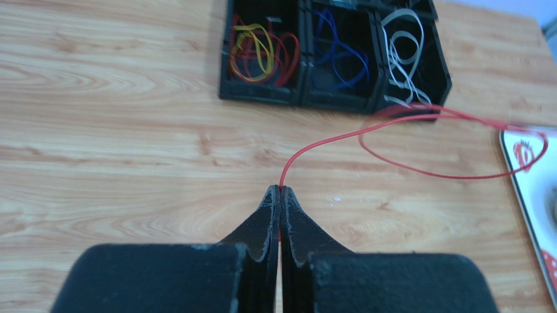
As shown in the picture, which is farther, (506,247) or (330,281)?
(506,247)

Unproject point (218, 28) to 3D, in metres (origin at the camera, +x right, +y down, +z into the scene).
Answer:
(-0.111, -0.227, 0.490)

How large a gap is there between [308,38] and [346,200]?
248 millimetres

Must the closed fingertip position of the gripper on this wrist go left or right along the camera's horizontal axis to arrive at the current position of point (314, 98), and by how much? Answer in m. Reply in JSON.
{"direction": "right", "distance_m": 0.050}

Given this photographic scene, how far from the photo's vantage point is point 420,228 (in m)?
0.43

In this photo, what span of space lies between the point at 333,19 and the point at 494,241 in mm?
451

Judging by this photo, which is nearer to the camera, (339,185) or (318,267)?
(318,267)

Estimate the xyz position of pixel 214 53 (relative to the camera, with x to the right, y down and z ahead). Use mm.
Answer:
(-114, -176, 470)

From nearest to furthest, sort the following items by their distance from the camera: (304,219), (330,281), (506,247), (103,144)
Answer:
(330,281)
(304,219)
(103,144)
(506,247)

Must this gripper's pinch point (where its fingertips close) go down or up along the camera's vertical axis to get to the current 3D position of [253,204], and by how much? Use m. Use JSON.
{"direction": "down", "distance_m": 0.044}

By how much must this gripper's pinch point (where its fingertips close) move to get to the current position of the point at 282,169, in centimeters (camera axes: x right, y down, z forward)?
(0.0, -0.3, 27.0)

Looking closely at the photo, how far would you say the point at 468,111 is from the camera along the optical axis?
544 mm

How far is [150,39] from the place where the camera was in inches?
17.87

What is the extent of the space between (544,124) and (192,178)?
696 mm

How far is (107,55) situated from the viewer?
427mm

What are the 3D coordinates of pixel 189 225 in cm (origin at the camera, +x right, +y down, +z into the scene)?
(-12.1, 8.6, 36.4)

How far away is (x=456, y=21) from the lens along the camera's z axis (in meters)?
0.64

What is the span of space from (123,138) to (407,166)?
437 millimetres

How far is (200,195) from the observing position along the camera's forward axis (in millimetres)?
381

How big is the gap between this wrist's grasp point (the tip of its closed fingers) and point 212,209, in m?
0.25

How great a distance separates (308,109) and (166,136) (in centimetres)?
22.4

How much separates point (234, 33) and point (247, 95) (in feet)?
0.36

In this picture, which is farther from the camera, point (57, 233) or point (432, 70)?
point (432, 70)

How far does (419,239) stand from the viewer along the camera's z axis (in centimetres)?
42.4

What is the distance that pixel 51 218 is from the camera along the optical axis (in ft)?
1.10

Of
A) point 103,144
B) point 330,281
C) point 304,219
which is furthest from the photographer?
point 103,144

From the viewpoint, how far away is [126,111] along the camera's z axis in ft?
1.32
